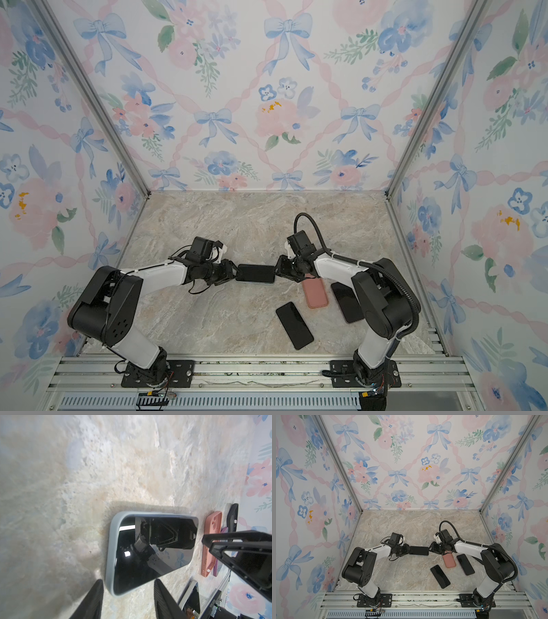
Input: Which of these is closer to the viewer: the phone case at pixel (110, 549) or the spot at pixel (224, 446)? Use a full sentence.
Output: Looking at the phone case at pixel (110, 549) and the spot at pixel (224, 446), the camera sits closer to the phone case at pixel (110, 549).
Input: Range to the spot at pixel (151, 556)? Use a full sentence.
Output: The photo places the spot at pixel (151, 556) at a depth of 12.0 centimeters.
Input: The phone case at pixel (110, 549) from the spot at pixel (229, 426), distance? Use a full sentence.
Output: A straight line from the phone case at pixel (110, 549) to the spot at pixel (229, 426) would be 36.9 centimeters long.
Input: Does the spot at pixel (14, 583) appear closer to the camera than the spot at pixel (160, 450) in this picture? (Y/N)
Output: Y
